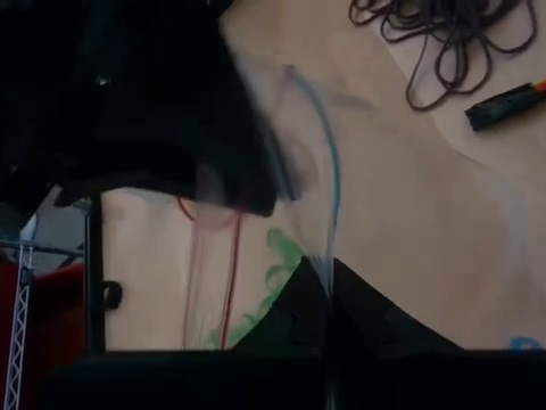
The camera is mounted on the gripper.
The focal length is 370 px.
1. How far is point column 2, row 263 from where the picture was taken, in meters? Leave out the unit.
1.101
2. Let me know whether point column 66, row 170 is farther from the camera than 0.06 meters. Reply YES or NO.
YES
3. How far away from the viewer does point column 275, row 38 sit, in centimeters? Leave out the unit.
40.7
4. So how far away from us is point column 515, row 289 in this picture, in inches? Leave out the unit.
7.9
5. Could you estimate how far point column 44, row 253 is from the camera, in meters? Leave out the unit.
1.239
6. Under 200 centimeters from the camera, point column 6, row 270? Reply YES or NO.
YES
